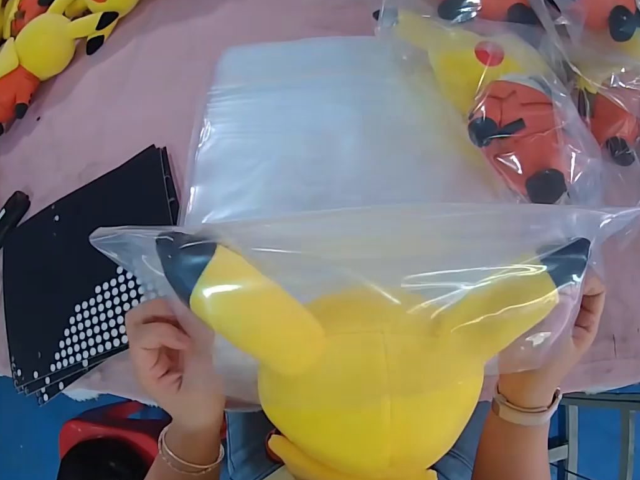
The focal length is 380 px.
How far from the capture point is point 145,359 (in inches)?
9.36

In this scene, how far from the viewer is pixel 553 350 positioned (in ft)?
0.776

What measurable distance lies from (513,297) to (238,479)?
49.9 cm

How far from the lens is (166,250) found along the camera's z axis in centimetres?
19.7

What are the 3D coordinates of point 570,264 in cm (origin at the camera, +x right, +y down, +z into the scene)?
(13.8, 1.0, 17.9)

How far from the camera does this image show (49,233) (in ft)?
1.561

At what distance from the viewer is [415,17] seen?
0.456 meters

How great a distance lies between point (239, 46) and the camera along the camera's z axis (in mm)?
581

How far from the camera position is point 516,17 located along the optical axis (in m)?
0.388

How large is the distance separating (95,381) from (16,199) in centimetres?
34.9

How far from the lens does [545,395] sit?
0.823 ft

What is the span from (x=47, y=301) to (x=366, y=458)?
0.479m

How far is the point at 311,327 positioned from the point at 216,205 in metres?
0.296

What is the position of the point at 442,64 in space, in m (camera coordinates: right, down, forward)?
(0.159, -0.240, 0.457)

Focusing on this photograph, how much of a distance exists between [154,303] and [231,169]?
0.278 metres

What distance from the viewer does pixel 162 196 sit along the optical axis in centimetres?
47.7

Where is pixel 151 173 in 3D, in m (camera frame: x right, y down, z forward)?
(-0.236, -0.097, 0.496)
